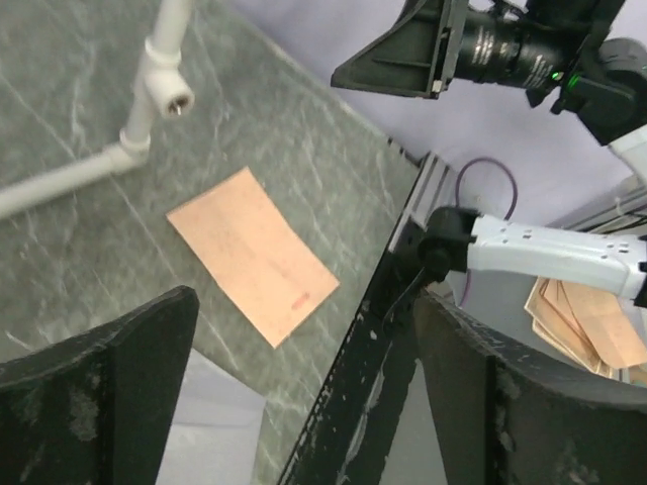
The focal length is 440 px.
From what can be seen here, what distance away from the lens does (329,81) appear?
840 mm

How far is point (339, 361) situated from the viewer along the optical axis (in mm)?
577

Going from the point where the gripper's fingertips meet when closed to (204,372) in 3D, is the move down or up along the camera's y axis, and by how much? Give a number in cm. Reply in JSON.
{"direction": "down", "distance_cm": 12.0}

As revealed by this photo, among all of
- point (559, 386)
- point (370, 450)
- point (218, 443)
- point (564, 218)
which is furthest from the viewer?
point (564, 218)

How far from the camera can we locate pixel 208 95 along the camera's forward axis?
657 mm

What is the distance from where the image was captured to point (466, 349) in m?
0.095

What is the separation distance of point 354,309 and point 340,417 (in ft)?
0.490

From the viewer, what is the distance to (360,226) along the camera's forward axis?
2.285ft

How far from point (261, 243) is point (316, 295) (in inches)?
4.12

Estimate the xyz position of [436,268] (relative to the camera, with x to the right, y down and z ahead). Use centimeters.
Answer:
(15.3, 3.5, 59.2)

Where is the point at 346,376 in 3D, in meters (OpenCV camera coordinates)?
(0.030, 0.176, 0.573)

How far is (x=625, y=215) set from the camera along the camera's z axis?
74.8cm

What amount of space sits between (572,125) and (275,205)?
0.509 meters

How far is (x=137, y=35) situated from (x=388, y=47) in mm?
455

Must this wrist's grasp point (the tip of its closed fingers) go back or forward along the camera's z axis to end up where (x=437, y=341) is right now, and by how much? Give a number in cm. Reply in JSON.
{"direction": "back", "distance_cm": 3.1}

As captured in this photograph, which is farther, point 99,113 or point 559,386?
point 99,113

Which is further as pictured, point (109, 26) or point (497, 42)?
point (109, 26)

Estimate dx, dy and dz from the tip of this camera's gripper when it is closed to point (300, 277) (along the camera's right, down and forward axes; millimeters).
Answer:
(-24, 30, 451)

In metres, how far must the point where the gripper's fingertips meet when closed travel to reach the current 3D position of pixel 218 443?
0.380

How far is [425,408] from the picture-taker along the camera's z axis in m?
0.609

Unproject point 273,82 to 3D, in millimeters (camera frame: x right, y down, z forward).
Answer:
(-84, -271, 738)

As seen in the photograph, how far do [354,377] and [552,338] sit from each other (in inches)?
17.60

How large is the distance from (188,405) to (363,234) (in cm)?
36.4

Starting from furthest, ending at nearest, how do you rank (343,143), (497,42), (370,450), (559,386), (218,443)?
1. (343,143)
2. (370,450)
3. (218,443)
4. (497,42)
5. (559,386)

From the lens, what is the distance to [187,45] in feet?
2.223

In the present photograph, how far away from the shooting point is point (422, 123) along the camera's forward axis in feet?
2.718

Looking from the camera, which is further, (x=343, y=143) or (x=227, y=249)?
(x=343, y=143)
